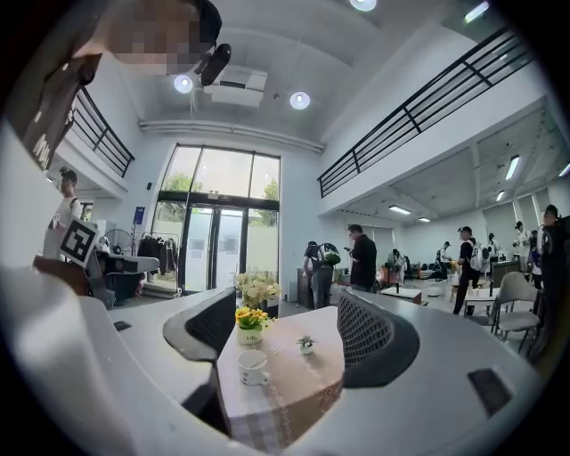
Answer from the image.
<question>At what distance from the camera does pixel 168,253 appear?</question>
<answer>2.31 m.</answer>
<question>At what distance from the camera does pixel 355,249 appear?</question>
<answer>1.70 m.</answer>
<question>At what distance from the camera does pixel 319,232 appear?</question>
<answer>3.85 m.</answer>
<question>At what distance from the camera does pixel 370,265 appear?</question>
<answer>1.60 m.</answer>
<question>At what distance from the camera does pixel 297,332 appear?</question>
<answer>0.60 m.</answer>
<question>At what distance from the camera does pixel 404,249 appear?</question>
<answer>4.92 m.</answer>
